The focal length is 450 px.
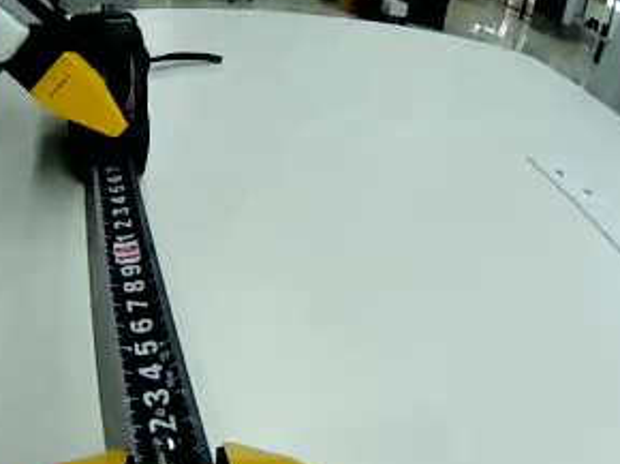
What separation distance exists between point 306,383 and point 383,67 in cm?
43.8

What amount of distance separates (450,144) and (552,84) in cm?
56.0

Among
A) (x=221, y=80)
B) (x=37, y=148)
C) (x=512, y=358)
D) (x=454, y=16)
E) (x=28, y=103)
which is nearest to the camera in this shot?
(x=512, y=358)

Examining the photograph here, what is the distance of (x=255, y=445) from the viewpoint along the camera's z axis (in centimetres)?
14.2

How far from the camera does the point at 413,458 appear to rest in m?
0.152

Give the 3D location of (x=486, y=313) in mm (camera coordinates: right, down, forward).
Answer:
(94, 41, 223)

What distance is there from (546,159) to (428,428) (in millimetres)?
353

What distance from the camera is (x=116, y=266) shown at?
6.51 inches

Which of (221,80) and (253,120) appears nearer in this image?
(253,120)

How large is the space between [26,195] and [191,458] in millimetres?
177

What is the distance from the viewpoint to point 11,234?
0.185m

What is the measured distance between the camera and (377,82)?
0.458 meters

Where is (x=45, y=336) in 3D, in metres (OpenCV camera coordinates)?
(-0.100, 0.042, 0.150)

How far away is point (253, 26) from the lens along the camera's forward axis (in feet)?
1.812

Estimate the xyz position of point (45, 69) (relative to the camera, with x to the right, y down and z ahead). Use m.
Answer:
(-0.120, -0.079, 0.177)

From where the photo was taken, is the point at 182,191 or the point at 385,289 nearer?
the point at 385,289

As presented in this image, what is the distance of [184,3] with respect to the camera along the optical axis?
3705 millimetres

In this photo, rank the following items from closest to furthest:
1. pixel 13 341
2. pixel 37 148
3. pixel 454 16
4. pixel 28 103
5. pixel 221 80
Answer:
pixel 13 341 < pixel 37 148 < pixel 28 103 < pixel 221 80 < pixel 454 16

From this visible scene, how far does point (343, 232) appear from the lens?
24.5 centimetres

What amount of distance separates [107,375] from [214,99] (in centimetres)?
25.8

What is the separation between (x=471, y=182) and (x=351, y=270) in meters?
0.159

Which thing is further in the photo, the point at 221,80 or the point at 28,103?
the point at 221,80

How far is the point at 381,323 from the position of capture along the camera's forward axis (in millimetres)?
200
